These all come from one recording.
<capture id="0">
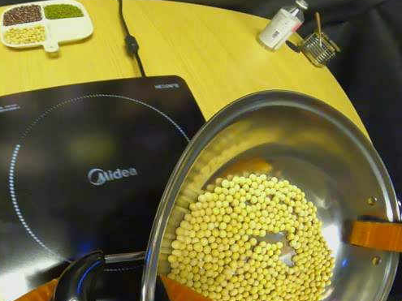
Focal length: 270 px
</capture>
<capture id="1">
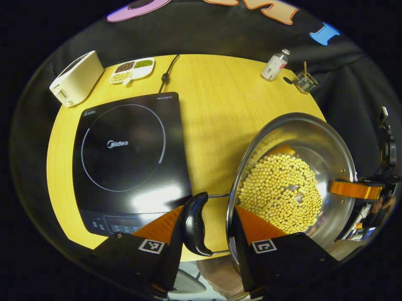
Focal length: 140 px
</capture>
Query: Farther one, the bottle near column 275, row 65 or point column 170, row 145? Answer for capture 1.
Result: My answer is the bottle near column 275, row 65.
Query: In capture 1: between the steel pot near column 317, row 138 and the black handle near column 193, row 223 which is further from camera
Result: That would be the steel pot.
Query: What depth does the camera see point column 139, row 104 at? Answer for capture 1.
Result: Point column 139, row 104 sits about 0.261 m away.
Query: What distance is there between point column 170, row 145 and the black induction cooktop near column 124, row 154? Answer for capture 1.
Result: About 0.092 m.
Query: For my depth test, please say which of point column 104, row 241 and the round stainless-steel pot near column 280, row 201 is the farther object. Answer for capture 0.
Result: Looks like the round stainless-steel pot near column 280, row 201.
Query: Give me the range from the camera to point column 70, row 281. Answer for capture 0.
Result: It's about 0.098 m away.
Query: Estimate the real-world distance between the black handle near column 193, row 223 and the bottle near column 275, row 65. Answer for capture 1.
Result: Around 0.537 m, point to point.
